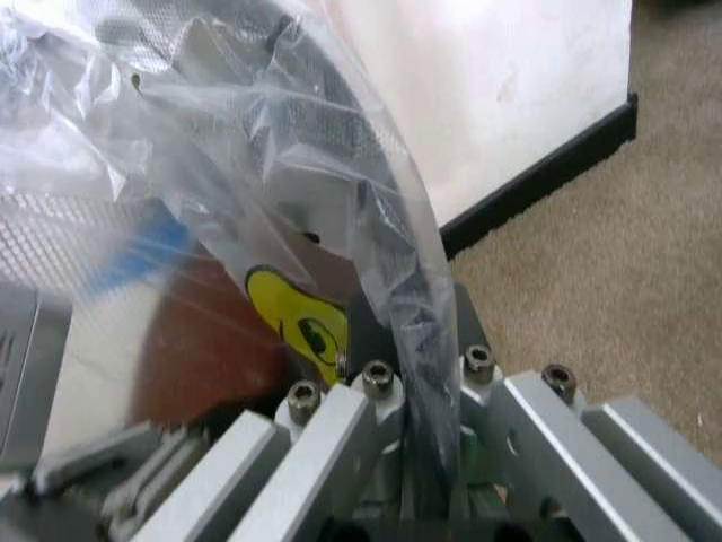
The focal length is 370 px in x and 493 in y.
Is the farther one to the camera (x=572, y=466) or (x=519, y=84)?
(x=519, y=84)

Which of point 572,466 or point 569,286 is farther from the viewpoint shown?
point 569,286

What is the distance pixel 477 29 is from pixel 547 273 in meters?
0.25

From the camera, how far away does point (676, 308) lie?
0.40 metres

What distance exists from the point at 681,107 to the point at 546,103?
8.74 inches

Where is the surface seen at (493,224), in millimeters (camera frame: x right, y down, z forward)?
(207, -58, 558)

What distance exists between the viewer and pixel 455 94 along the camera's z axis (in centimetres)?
45.6

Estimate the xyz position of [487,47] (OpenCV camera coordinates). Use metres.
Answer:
(0.157, -0.206, 0.439)

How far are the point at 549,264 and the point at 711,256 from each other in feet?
0.54

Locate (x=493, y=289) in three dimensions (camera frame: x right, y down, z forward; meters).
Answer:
(0.192, 0.016, 0.516)

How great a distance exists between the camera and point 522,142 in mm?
513

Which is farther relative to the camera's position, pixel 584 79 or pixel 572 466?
pixel 584 79

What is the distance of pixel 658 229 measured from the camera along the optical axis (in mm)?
455

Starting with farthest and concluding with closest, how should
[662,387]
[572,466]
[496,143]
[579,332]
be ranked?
[496,143], [579,332], [662,387], [572,466]

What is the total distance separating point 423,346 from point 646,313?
0.45 meters

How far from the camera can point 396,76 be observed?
1.407ft

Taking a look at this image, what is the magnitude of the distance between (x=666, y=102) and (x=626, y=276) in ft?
0.85

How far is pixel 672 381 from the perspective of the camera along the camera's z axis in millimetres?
371

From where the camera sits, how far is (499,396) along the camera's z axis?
0.08 meters

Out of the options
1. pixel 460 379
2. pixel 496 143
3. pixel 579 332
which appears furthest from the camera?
pixel 496 143

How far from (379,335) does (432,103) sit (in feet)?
1.32

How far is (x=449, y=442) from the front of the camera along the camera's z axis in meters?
0.09

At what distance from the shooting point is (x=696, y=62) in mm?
560
